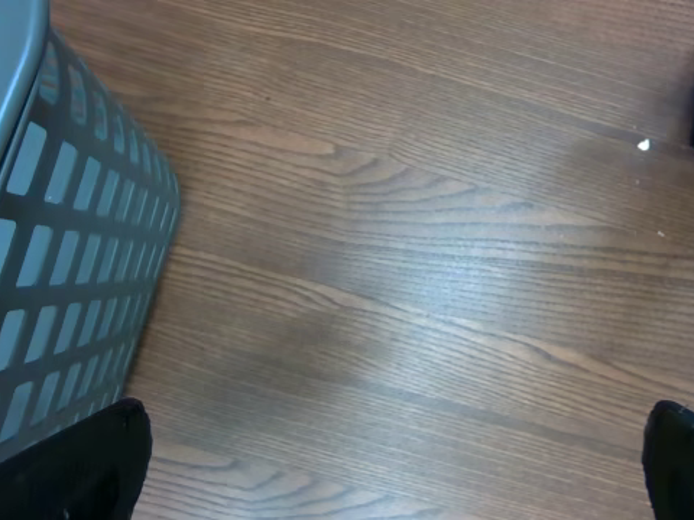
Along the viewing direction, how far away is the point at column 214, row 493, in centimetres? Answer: 40.6 cm
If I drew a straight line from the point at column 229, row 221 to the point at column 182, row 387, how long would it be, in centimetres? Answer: 14.7 cm
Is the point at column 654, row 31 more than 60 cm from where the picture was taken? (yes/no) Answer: no
